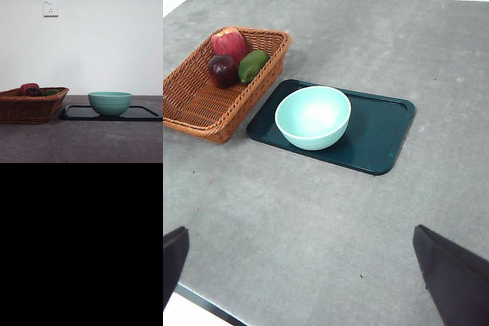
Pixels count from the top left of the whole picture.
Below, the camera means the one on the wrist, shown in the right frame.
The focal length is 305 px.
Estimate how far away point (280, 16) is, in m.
0.793
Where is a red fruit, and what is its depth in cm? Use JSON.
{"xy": [229, 42], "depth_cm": 62.1}
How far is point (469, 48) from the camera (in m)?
0.591
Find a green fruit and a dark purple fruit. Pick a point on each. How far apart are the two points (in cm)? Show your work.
Green fruit: pixel (252, 66), depth ≈ 58.5 cm
Dark purple fruit: pixel (221, 69), depth ≈ 59.2 cm
Gap in the image plane ≈ 6.1 cm
Depth gap = 59.2 − 58.5 = 0.7 cm
Total distance = √(gap in the image plane² + depth gap²) = √(6.1² + 0.7²) = 6.1 cm
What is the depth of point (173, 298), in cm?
39.7
